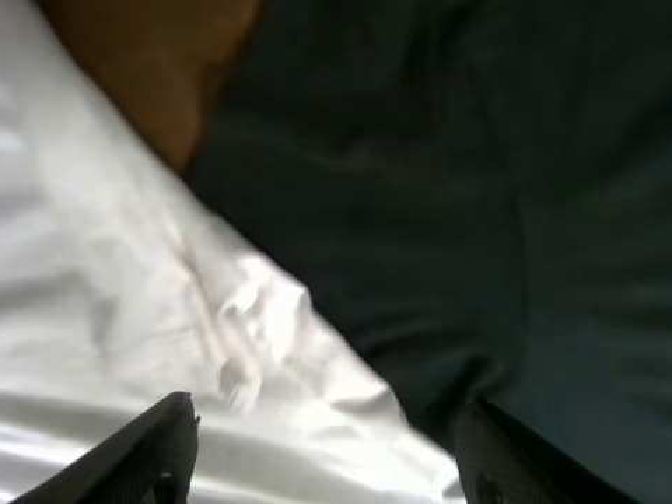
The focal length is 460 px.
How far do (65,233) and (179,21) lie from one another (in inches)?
4.78

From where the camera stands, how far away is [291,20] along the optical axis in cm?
15.6

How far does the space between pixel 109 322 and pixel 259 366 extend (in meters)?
0.086

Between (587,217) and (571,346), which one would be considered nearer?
(587,217)

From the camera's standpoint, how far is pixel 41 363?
0.275 m

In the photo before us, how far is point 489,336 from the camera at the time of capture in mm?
216

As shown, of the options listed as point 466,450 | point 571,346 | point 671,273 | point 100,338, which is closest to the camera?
point 466,450

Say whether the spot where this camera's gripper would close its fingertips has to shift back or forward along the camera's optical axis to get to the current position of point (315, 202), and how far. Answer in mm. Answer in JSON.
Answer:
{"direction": "forward", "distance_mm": 97}

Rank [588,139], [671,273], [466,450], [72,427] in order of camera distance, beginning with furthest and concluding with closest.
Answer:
[72,427], [671,273], [588,139], [466,450]

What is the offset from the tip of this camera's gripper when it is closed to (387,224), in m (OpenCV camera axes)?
(0.024, -0.046, 0.098)

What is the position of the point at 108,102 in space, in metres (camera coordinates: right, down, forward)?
(-0.092, -0.060, 0.181)

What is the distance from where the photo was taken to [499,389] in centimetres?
23.3

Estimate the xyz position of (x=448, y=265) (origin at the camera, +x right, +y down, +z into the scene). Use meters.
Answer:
(0.049, 0.006, 0.199)

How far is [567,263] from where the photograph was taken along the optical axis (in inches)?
7.50

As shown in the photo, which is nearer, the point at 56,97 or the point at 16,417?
the point at 56,97

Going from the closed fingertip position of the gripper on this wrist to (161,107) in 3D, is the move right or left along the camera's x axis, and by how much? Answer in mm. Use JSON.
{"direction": "left", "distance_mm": 67}

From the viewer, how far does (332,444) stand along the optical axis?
0.276 m

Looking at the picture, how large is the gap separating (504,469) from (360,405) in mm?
188

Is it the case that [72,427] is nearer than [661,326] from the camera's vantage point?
No

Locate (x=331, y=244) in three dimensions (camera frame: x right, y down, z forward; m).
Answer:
(-0.002, -0.003, 0.202)

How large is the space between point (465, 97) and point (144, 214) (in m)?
0.147

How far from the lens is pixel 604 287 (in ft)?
0.637

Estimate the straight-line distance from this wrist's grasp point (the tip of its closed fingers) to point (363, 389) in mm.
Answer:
158

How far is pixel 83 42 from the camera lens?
0.169 meters

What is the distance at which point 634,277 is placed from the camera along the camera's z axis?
19.0cm

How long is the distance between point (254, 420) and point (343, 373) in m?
0.073

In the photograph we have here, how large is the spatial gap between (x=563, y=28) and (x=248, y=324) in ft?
0.601
